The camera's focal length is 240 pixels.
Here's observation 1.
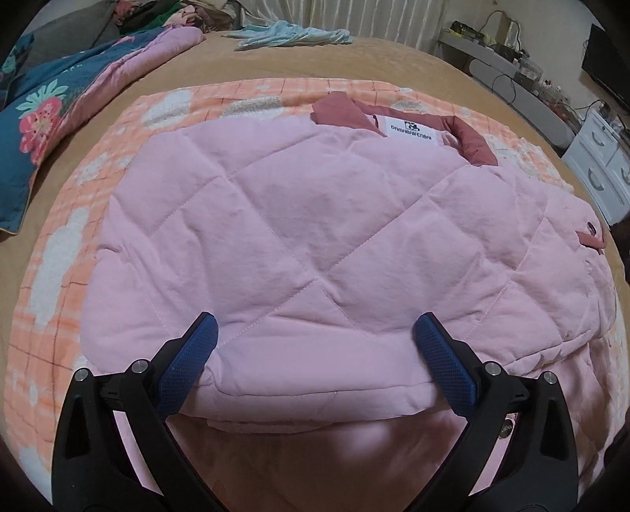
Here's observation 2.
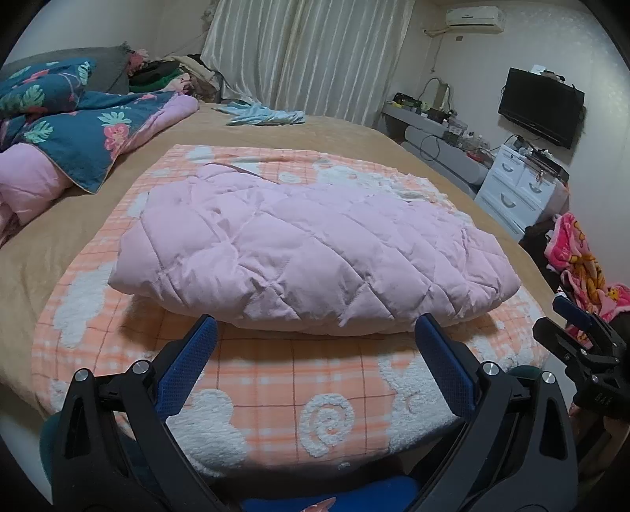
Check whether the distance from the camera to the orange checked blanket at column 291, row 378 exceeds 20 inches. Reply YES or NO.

NO

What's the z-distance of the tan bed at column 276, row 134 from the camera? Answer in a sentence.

As far as I can tell, the tan bed at column 276, row 134 is 38.3 inches from the camera.

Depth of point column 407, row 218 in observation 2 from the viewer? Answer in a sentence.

The range from the camera to point column 407, row 218 in observation 2 is 14.1 inches.

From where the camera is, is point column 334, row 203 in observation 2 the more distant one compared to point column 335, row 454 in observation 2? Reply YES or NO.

YES

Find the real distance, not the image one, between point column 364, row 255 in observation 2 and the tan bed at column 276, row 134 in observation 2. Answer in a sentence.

The Euclidean distance from point column 364, row 255 in observation 2 to the tan bed at column 276, row 134 in observation 2 measures 35.9 inches.

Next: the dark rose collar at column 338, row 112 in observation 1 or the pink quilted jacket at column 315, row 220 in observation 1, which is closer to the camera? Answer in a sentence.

Of the dark rose collar at column 338, row 112 in observation 1 and the pink quilted jacket at column 315, row 220 in observation 1, nearest the camera position is the pink quilted jacket.

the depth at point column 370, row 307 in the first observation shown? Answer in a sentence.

The range from the camera to point column 370, row 307 in the first observation shown is 4.0 inches.

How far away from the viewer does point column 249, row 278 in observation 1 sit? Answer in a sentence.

The distance from the camera to point column 249, row 278 in observation 1 comes out to 4.1 inches.

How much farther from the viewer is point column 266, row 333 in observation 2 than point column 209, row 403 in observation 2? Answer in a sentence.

The distance from the camera to point column 266, row 333 in observation 2 minus the distance to point column 209, row 403 in observation 2 comes out to 2.7 inches.

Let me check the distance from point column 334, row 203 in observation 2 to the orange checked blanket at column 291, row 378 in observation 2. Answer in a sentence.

Taking depth into account, point column 334, row 203 in observation 2 and the orange checked blanket at column 291, row 378 in observation 2 are 9.1 inches apart.

